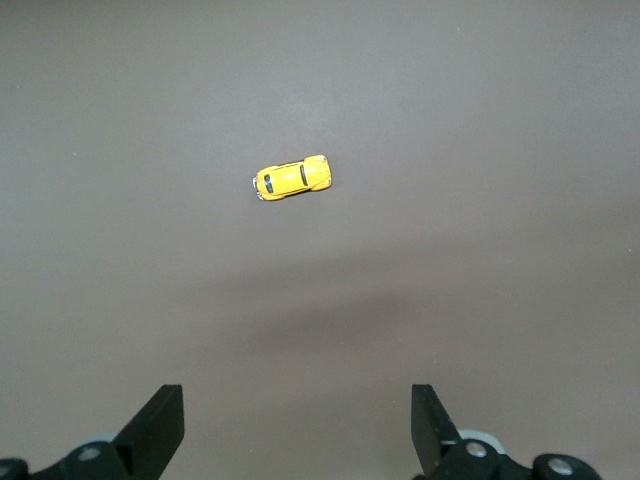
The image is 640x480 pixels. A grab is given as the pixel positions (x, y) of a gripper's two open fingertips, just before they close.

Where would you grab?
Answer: [[287, 155], [298, 201]]

